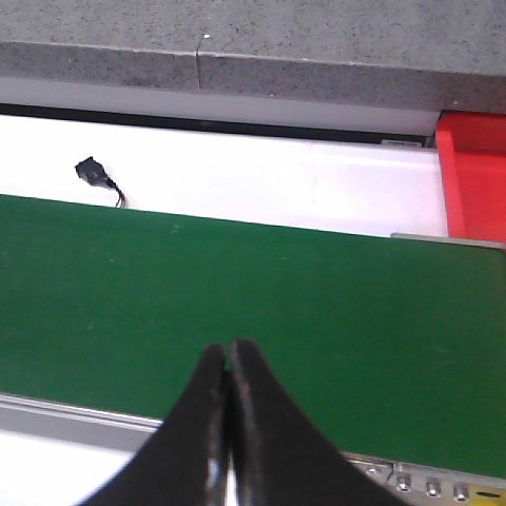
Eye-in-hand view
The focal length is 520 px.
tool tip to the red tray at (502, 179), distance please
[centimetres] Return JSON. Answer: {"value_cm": 44.6}
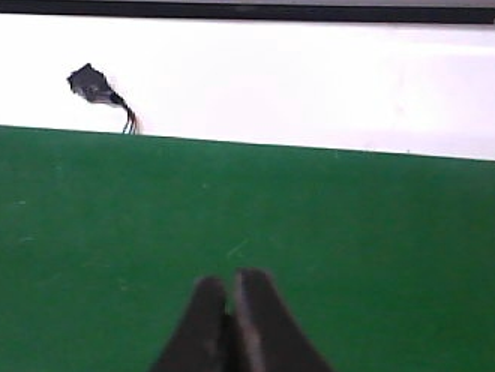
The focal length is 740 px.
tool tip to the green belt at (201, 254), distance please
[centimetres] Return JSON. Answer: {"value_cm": 23.0}
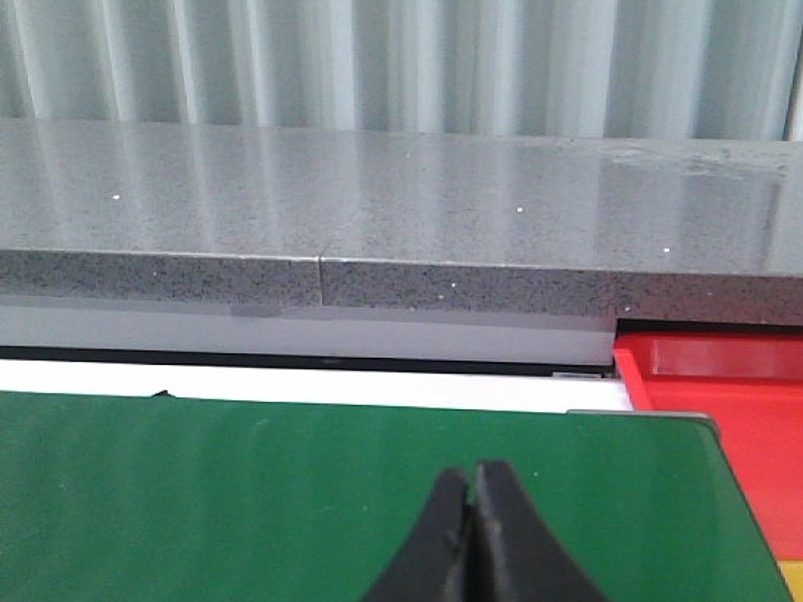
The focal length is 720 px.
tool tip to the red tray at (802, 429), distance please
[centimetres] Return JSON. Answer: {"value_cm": 44.7}
